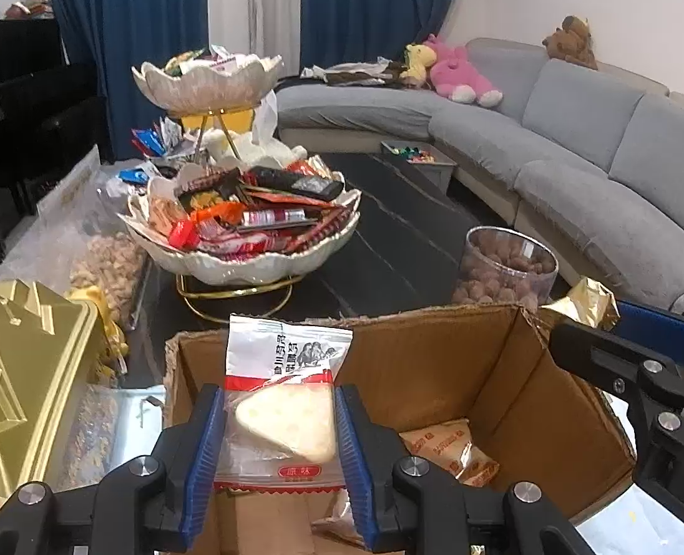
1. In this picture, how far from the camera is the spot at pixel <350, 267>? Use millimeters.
542 mm
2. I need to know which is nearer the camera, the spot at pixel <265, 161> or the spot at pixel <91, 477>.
The spot at pixel <91, 477>
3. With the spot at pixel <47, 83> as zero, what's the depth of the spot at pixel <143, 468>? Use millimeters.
-1180 mm
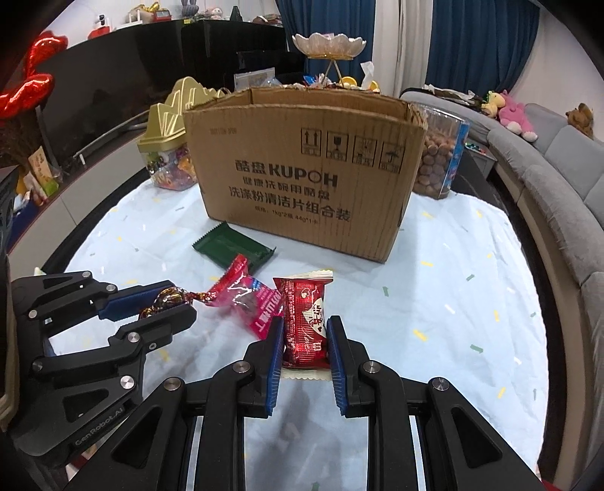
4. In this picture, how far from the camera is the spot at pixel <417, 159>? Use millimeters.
150 mm
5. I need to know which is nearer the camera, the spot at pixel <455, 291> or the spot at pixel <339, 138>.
The spot at pixel <339, 138>
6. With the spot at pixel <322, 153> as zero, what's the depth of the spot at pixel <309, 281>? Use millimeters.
-48 mm
